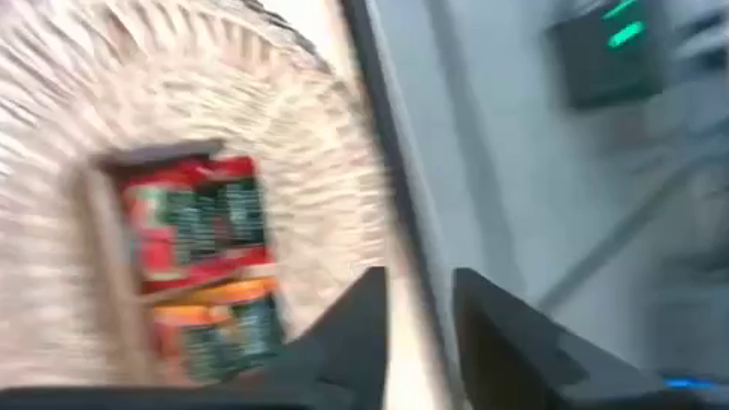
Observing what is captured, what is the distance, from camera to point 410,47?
71.36 inches

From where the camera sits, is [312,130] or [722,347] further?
[722,347]

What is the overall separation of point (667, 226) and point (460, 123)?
7.530 feet

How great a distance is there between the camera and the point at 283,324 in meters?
0.300

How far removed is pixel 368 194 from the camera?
0.460 metres

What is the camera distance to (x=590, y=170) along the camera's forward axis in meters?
2.702

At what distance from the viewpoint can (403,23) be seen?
1.801 m

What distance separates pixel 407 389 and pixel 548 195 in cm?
210.0

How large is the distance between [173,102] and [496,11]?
7.177 ft

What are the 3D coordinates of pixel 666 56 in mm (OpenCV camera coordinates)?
(1389, -682, 2208)

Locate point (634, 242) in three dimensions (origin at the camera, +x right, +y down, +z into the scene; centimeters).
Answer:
(168.5, 23.5, 301.8)

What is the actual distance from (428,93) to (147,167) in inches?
66.01

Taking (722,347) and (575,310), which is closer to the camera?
(575,310)

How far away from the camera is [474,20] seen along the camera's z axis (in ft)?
6.872

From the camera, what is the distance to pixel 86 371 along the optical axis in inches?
11.50

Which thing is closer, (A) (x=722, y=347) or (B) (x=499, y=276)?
(B) (x=499, y=276)

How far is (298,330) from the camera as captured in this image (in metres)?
0.396

